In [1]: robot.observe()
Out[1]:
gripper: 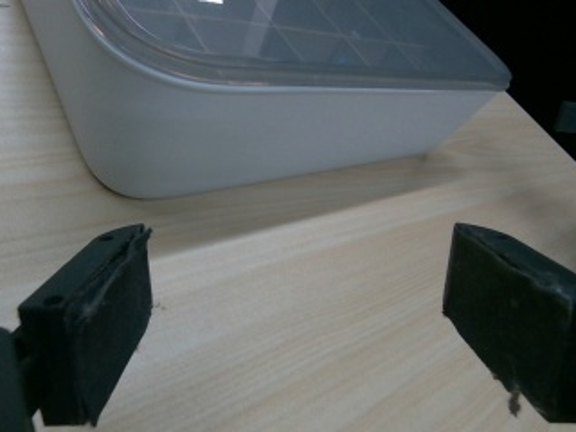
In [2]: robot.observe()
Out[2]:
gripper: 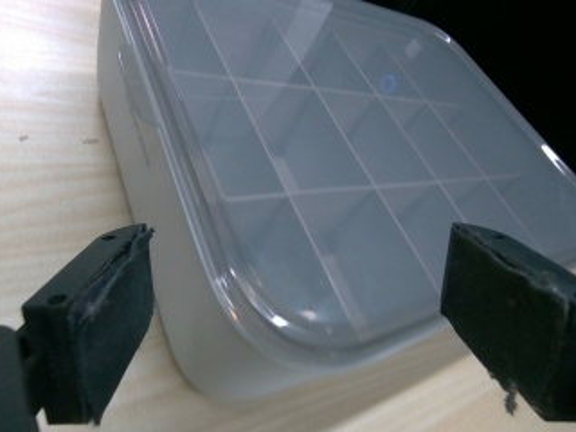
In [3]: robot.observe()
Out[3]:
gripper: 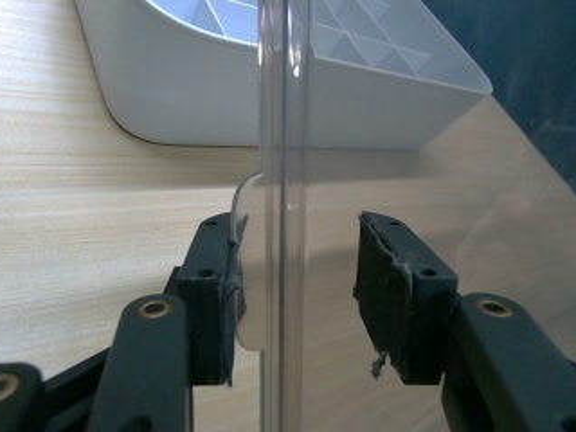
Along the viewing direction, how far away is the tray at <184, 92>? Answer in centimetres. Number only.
19.0

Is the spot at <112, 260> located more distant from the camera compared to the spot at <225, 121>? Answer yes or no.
no

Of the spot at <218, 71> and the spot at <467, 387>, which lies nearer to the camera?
spot at <467, 387>

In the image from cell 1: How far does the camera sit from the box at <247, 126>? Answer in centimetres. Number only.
17.3

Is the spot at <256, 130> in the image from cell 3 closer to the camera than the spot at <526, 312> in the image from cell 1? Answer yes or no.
no

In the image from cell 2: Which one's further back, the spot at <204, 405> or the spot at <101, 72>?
spot at <101, 72>

